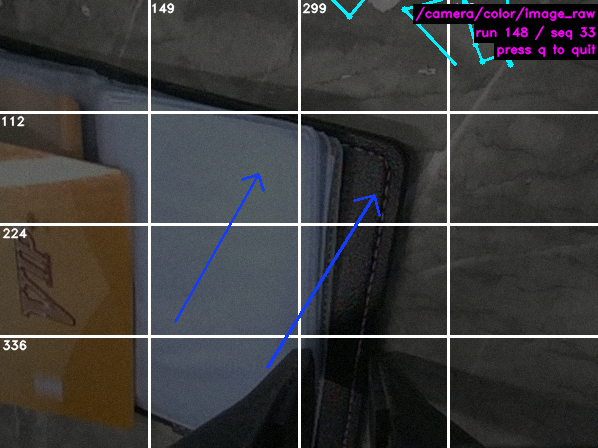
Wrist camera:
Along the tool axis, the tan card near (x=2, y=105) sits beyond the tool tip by 5 centimeters.
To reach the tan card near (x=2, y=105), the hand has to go left.
